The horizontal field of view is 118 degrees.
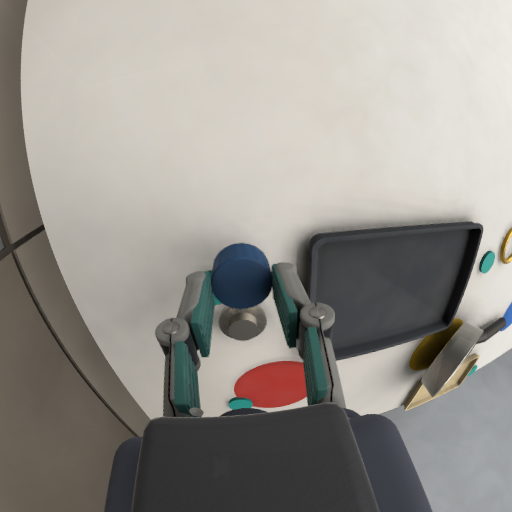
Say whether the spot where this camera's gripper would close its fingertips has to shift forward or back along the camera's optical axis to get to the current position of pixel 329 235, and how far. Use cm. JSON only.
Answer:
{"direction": "forward", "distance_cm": 4.5}

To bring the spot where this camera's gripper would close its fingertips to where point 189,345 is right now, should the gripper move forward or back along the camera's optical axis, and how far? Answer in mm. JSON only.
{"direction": "back", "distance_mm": 36}

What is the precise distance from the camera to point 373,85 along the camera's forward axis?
14.3cm

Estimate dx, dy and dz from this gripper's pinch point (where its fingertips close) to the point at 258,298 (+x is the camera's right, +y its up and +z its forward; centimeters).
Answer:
(0.8, -0.2, 1.4)

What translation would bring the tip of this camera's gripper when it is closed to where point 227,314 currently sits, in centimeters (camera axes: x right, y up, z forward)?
(-1.8, -2.8, 8.2)

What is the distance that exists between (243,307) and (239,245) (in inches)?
1.49

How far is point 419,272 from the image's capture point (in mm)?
219

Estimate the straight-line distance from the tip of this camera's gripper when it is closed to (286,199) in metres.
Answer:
0.085

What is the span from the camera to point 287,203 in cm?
18.1

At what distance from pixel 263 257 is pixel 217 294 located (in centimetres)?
3.5

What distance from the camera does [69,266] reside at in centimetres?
18.6

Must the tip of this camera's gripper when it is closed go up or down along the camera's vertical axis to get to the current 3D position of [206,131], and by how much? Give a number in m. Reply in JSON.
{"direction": "up", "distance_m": 0.108}

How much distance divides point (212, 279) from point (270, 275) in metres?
0.033

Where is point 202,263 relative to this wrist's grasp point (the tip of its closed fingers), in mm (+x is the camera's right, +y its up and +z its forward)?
(-36, 17, 63)

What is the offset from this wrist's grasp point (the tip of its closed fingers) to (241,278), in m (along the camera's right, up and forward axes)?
(-0.001, 0.011, 0.007)

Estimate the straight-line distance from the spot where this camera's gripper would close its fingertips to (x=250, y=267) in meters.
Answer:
0.018

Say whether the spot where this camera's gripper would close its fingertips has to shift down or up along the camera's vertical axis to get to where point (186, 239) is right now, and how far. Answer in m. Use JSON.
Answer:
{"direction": "up", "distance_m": 0.036}

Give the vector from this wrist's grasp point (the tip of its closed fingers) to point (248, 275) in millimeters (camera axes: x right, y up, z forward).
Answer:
(3, 13, 6)

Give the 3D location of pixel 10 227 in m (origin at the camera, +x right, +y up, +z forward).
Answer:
(-0.427, 0.050, 0.282)

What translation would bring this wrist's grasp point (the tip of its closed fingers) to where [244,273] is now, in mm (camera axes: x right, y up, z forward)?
(0, 14, 5)
